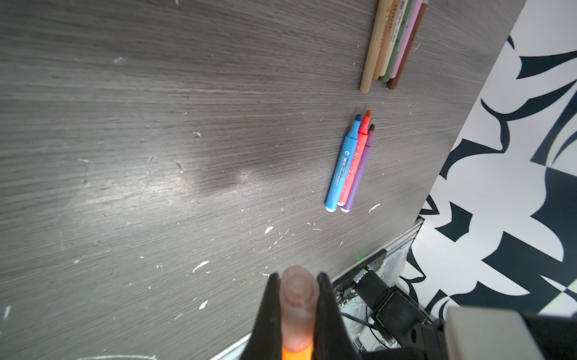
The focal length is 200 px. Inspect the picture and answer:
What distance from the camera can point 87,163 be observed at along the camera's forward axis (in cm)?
11.7

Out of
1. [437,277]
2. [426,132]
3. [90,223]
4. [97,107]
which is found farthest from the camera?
[437,277]

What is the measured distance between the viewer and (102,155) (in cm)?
11.9

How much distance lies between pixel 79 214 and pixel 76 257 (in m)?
0.03

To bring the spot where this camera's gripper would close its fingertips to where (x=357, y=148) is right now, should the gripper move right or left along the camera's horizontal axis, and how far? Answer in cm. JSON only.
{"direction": "right", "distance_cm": 7.6}

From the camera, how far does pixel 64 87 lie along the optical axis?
0.10 metres

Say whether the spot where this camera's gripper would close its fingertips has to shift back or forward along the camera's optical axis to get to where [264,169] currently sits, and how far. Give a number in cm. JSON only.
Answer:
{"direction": "forward", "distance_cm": 9.9}

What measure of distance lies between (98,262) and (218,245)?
0.09 metres

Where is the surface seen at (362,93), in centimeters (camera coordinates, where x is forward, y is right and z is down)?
(22.9, 7.6, -8.3)

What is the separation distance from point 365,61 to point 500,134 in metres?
0.50

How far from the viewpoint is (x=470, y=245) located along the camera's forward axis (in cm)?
56.3

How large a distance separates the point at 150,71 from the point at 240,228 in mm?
145

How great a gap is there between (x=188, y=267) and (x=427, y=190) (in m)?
0.58

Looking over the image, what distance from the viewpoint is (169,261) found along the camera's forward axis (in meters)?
0.18

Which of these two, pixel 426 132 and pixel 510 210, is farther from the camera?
pixel 510 210

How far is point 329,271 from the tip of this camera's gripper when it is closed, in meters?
0.33

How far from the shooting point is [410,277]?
2.369ft

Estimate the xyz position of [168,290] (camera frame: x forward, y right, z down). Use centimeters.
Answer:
(19.0, -12.0, 10.5)

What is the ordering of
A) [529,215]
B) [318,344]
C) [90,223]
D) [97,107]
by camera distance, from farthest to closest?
[529,215] → [90,223] → [97,107] → [318,344]

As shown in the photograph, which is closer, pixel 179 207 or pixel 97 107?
pixel 97 107

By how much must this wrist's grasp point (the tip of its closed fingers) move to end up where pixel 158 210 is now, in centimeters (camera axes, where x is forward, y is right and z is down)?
(5.8, -10.3, -2.3)

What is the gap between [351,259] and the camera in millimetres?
434

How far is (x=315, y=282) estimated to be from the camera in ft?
0.27

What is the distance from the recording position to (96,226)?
134 mm

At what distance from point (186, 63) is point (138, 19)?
27 millimetres

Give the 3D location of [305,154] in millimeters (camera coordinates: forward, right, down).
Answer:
(217, 11, -18)
